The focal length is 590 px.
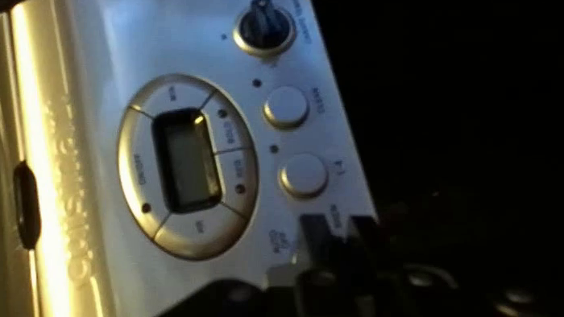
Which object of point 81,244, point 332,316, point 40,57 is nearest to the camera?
point 332,316

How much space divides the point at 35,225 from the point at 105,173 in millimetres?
30

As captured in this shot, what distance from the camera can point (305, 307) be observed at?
0.116 m

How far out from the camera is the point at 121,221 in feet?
0.609

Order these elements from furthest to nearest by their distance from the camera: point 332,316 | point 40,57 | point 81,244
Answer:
1. point 40,57
2. point 81,244
3. point 332,316

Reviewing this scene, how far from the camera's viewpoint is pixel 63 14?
8.25 inches

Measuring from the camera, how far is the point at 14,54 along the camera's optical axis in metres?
0.211

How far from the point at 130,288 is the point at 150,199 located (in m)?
0.029

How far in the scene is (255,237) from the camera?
0.184 meters

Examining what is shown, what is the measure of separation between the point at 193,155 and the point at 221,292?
8.2 centimetres

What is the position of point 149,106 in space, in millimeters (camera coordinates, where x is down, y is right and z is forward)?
(-17, -45, 197)

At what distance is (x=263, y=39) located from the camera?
8.10 inches

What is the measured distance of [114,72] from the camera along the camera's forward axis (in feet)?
0.660

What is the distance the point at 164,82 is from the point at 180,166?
0.030 metres

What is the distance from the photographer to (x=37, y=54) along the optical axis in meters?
0.206

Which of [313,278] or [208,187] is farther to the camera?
[208,187]

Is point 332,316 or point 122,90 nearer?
point 332,316

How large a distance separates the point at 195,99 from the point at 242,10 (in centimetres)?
3.7

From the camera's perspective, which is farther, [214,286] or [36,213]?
[36,213]

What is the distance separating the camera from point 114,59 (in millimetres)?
203

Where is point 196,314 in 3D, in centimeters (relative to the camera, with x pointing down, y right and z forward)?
(3.0, -1.6, 11.0)

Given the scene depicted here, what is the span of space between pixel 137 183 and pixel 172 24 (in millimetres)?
59

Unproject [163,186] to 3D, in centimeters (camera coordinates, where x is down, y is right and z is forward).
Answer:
(0.9, -3.8, 18.9)
